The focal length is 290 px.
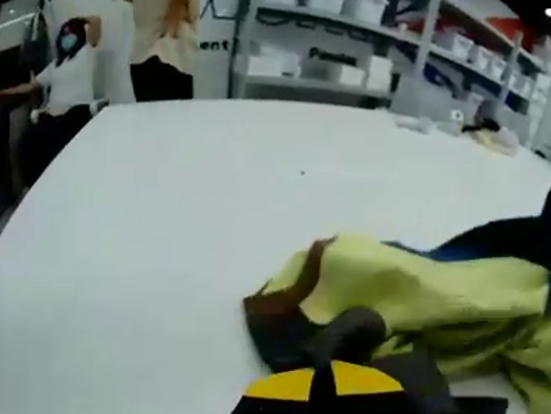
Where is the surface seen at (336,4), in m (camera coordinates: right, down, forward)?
(0.387, -1.508, 1.781)

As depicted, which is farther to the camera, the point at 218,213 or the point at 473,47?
the point at 473,47

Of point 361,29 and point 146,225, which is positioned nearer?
point 146,225

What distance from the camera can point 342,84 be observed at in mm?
2213

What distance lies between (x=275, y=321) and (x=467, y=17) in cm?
336.2

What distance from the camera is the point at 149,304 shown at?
0.768 ft

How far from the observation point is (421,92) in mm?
1200

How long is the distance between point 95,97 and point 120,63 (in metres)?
0.41

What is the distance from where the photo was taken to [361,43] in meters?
2.62

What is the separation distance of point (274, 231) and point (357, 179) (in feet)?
0.73

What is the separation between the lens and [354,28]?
92.77 inches

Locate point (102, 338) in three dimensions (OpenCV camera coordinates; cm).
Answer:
(-14.8, 10.3, 19.6)

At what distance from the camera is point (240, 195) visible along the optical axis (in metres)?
0.41

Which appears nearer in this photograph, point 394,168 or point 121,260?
point 121,260

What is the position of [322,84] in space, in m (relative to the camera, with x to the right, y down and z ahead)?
(0.337, -0.951, 2.117)

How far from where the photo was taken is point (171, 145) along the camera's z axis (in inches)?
21.69

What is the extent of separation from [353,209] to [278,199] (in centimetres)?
10.6

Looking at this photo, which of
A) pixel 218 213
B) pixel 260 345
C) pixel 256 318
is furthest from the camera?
pixel 218 213

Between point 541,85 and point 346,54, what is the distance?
3.34 m

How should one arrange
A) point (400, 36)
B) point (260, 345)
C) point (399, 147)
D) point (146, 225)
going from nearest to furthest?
point (260, 345) → point (146, 225) → point (399, 147) → point (400, 36)

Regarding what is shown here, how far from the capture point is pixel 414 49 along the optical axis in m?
2.66

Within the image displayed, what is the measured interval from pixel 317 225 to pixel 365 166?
0.25 meters

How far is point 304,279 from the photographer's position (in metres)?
0.25
